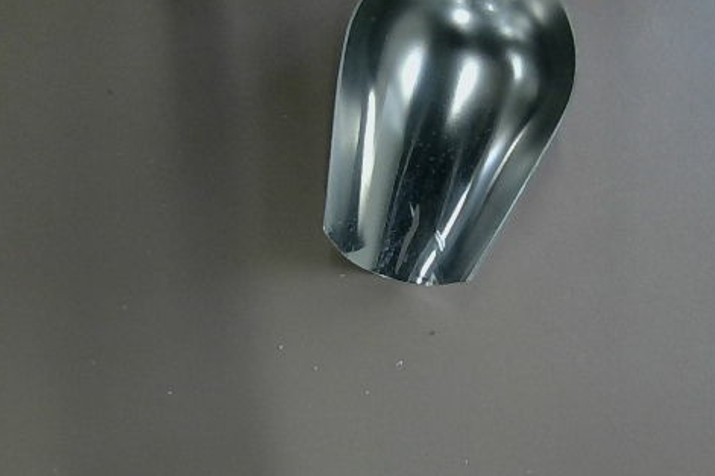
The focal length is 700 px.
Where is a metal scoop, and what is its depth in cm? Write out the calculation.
Location: (448, 114)
Edges: (339, 69), (570, 96)
Size in the image = √((570 - 339)² + (96 - 69)²) = 233 px
True size ≈ 9.7 cm
Depth = focal length × true size / size in the image = 700 × 9.7 / 233 = 29.1 cm
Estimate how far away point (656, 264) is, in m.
0.341
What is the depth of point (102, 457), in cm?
31.9
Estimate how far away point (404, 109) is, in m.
0.300
